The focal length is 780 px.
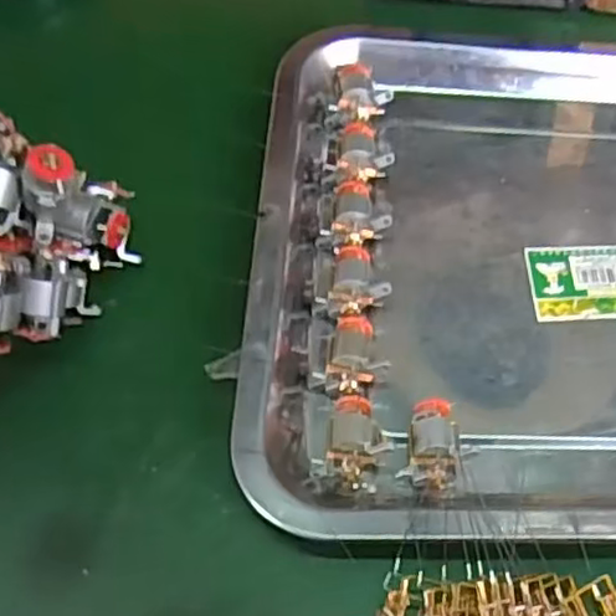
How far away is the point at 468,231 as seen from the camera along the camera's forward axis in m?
0.353

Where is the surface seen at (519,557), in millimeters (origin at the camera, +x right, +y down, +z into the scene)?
(71, 84, 250)

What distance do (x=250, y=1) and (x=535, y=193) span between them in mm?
223

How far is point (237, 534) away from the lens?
28.5 cm

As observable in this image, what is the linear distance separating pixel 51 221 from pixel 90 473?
3.69 inches

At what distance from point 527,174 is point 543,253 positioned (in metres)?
0.047

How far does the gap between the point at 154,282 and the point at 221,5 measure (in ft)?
0.702

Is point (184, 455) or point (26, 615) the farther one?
point (184, 455)

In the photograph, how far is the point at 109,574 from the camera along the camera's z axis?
11.05 inches

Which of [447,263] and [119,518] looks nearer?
[119,518]

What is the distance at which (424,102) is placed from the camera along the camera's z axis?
1.338 feet

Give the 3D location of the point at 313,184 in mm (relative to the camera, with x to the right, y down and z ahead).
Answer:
(6, -56, 381)

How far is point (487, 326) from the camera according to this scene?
325 millimetres

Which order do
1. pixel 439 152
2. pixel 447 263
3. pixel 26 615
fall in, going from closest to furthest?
pixel 26 615, pixel 447 263, pixel 439 152

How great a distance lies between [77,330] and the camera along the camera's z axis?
1.109 ft

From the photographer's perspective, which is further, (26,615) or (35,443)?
(35,443)

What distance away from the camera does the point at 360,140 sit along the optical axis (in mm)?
373

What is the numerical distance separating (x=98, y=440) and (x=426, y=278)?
14.6 centimetres

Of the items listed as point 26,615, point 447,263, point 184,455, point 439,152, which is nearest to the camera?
point 26,615

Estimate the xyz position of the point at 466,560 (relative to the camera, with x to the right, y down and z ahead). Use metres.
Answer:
(0.053, 0.085, 0.251)

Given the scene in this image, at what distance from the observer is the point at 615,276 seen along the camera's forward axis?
335mm

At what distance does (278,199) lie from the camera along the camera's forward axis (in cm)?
35.1

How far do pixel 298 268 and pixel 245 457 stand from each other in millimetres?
101
